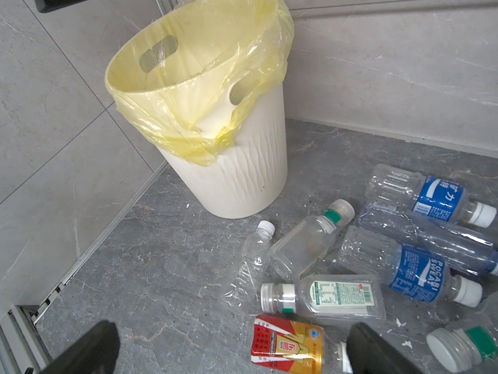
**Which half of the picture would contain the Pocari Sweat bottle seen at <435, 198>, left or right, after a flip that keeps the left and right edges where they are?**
right

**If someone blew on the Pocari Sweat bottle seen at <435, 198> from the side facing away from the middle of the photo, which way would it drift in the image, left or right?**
left

